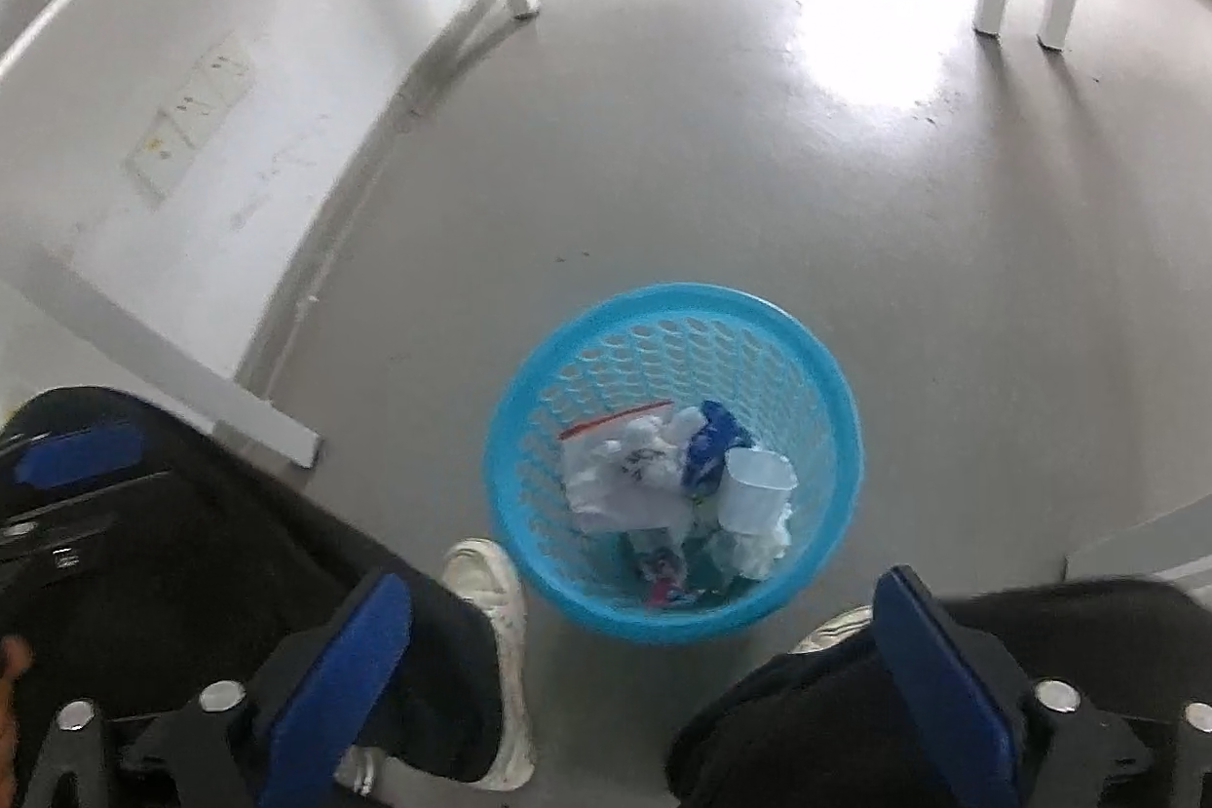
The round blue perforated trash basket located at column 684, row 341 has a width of 27.1 cm.
